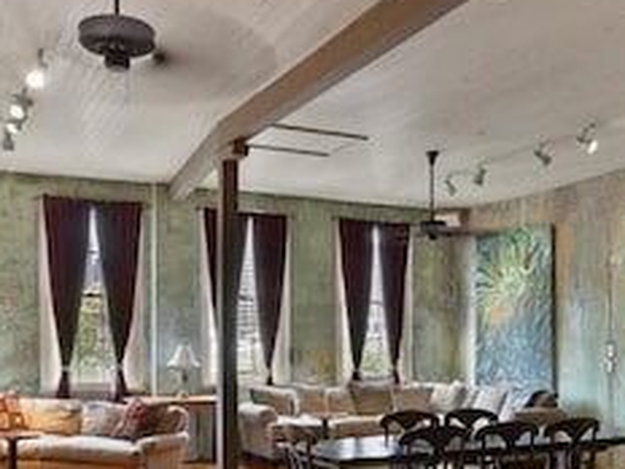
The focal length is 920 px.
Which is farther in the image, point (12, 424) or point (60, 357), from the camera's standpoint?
point (60, 357)

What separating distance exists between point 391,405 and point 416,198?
271cm

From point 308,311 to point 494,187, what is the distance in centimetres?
287

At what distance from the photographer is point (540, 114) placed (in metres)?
7.70

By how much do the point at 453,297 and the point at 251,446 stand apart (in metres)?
3.69

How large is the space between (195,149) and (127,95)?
193cm

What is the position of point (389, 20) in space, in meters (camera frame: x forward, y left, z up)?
(4.90, -0.41, 1.08)

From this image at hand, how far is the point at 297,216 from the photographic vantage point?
39.4ft

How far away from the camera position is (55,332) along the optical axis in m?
10.7

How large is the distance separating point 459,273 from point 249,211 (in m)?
3.02

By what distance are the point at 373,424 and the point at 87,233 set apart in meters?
3.95

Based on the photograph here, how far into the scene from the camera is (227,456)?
7463 millimetres

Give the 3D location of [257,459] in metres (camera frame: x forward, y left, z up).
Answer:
(10.68, 0.64, -2.65)

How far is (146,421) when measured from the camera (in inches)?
343

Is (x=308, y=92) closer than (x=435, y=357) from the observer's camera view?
Yes

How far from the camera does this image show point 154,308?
11.1m

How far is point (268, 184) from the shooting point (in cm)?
1122

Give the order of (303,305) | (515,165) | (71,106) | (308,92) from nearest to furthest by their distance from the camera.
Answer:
(308,92) → (71,106) → (515,165) → (303,305)

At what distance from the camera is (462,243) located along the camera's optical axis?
12502 mm

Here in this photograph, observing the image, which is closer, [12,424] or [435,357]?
[12,424]

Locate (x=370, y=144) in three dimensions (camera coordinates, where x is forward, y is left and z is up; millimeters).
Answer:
(8984, -574, 836)

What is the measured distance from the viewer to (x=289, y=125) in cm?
837

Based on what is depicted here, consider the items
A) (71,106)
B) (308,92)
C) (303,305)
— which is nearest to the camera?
(308,92)
